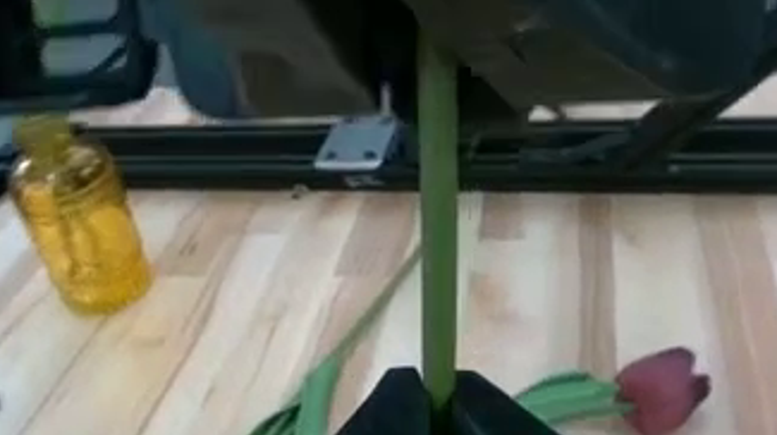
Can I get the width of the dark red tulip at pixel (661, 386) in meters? 0.036
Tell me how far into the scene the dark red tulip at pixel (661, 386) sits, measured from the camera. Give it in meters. 0.359
